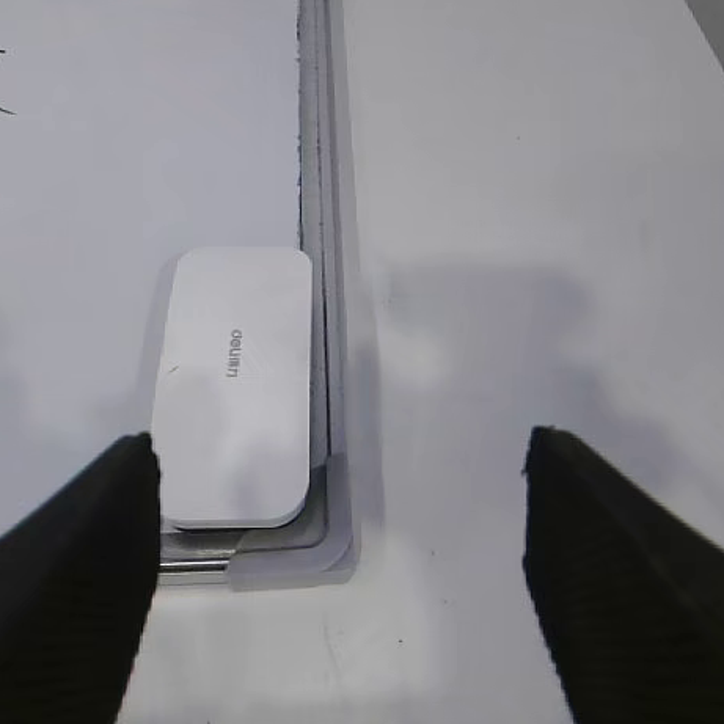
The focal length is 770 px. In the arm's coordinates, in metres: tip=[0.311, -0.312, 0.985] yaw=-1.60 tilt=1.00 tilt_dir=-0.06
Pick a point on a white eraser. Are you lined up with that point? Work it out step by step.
White eraser: pixel (237, 385)
Where the gripper would land if lowered vertically: (303, 670)
Gap right in the image ≈ -0.028 m
Gap up in the image ≈ 0.097 m
Image right, in the arm's axes = (cos(yaw), sin(yaw)) = (cos(-1.60), sin(-1.60)) = (-0.029, -1.000)
Image up, in the arm's axes = (-sin(yaw), cos(yaw)) = (1.000, -0.029)
Move = gap right × image right + gap up × image up = -0.028 × (-0.029, -1.000) + 0.097 × (1.000, -0.029) = (0.098, 0.025) m
Goal = tip + move = (0.311, -0.312) + (0.098, 0.025) = (0.409, -0.287) m
Length of the move = √(0.098² + 0.025²) = 0.101 m
Lined up (within 0.02 m)? 0.101 ≥ 0.02, so no
